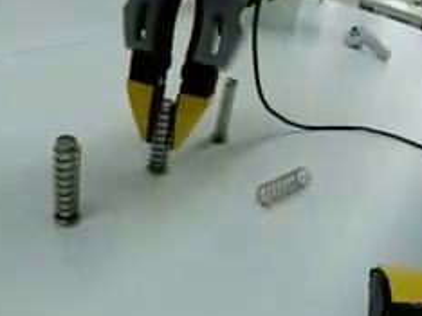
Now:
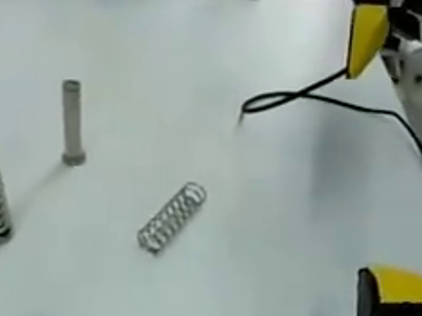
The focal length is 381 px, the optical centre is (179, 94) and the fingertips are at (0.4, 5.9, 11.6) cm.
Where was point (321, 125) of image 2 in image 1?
[413, 168]
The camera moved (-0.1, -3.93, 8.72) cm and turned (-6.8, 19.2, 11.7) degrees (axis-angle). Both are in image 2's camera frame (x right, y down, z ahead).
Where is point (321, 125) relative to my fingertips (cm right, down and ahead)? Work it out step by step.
Match in image 1: (413, 168)
Lens distortion: too large to triangulate
Depth by eye ~ 33.0 cm
Right of the camera ~ 13.0 cm
Down from the camera ~ 2.8 cm
Offset = (right, down, depth) - fingertips = (13.0, 2.8, 33.0) - (0.4, 5.9, 11.6) = (12.6, -3.1, 21.4) cm
Would the fingertips close on that exact spot? no
